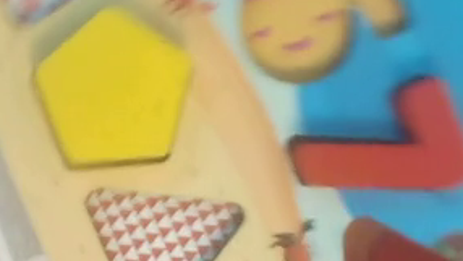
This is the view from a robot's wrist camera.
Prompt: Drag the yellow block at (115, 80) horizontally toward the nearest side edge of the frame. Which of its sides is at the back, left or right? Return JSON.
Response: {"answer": "right"}

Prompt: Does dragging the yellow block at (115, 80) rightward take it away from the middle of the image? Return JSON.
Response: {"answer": "no"}

